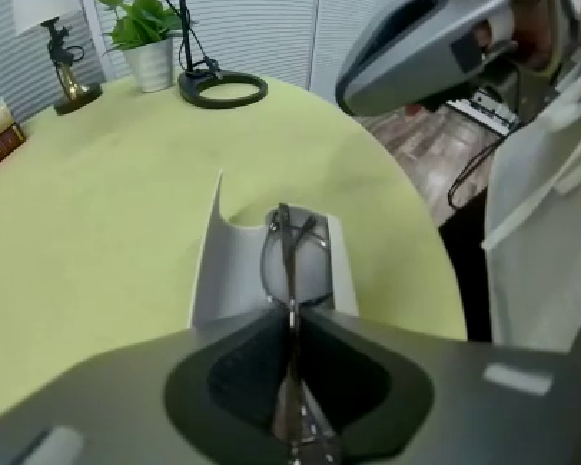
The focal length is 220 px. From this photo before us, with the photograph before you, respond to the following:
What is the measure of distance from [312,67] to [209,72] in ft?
3.634

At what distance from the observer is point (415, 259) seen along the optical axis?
0.173 m

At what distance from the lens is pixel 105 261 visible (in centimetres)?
15.0

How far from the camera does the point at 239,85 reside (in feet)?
1.184

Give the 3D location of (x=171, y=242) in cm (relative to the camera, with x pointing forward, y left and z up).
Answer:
(16.6, 9.9, -1.0)

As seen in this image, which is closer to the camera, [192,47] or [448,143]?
[192,47]

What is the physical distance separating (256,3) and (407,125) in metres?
1.802

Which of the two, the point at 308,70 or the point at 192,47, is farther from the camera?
the point at 308,70

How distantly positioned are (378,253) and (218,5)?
3.376 ft

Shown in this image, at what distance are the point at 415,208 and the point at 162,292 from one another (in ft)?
0.794

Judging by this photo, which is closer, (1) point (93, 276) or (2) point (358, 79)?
(2) point (358, 79)

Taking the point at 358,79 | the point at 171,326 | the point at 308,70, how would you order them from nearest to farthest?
the point at 358,79 < the point at 171,326 < the point at 308,70

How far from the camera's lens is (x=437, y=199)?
128.2 cm

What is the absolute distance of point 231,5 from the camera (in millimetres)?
566

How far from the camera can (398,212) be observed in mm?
202

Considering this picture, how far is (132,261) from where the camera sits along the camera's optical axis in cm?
15.3

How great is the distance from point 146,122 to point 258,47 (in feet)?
2.910

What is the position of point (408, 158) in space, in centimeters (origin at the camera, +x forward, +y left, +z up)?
(151.8, -94.1, 56.6)

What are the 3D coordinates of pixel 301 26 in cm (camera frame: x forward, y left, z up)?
(85.1, -6.7, 110.5)

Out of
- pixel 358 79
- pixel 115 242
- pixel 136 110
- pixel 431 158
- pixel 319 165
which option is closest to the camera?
pixel 358 79

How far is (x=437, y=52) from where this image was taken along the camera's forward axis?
2.52 inches

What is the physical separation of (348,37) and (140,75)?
1.533 meters

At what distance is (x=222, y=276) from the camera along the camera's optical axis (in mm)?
158
